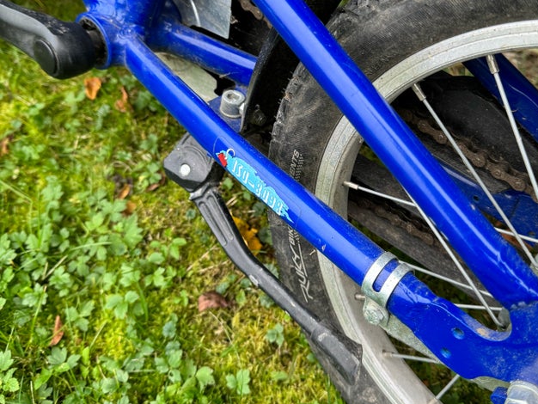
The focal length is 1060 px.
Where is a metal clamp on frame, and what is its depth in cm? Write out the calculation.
Location: (385, 290)
Edges: (370, 323), (390, 253)
Size in pixels = √((390 − 370)² + (323 − 253)²) = 73 px
Physical size ≈ 3.7 cm
Distance from the camera = focal length × physical size ÷ size in pixels = 1060 × 3.7 ÷ 73 = 53.7 cm
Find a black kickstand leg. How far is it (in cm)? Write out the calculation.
Location: (237, 251)
Edges: (172, 151), (352, 382)
Size in pixels = √((352 − 172)² + (382 − 151)²) = 293 px
Physical size ≈ 16.9 cm
Distance from the camera = focal length × physical size ÷ size in pixels = 1060 × 16.9 ÷ 293 = 61.1 cm
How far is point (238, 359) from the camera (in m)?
0.691
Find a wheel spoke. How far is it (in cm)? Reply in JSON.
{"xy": [524, 156], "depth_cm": 55.4}
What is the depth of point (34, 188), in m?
0.782
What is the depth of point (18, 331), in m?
0.695
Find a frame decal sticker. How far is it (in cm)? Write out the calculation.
Location: (252, 181)
Edges: (217, 152), (289, 216)
Size in pixels = √((289 − 217)² + (216 − 152)²) = 96 px
Physical size ≈ 5.2 cm
Distance from the camera = focal length × physical size ÷ size in pixels = 1060 × 5.2 ÷ 96 = 57.4 cm
